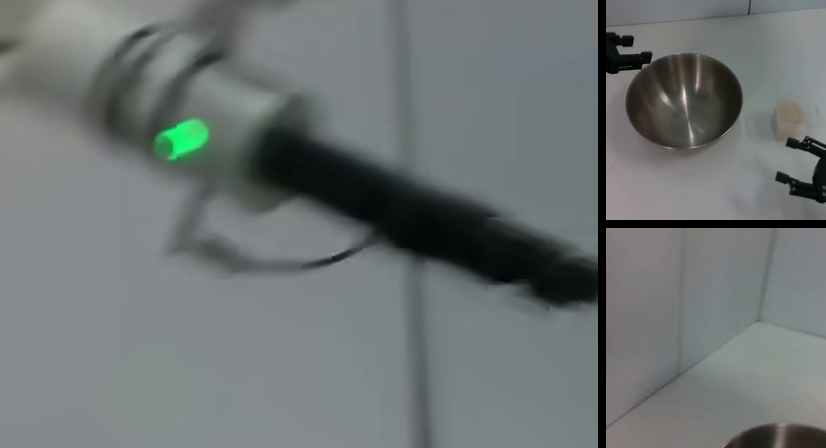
Of the two, point 536,31 and point 363,316, the farther is point 363,316.
From point 363,316 to point 458,284 it is 9 centimeters.
The distance from the camera to point 275,367 comes out to 97 centimeters.
Point 111,179 lies at roughly 91 centimeters from the camera.
Measured in 3D, the distance from point 111,179 to point 499,72 is 31 centimeters.
distance from point 422,123 to point 536,31 is roughly 17 centimeters
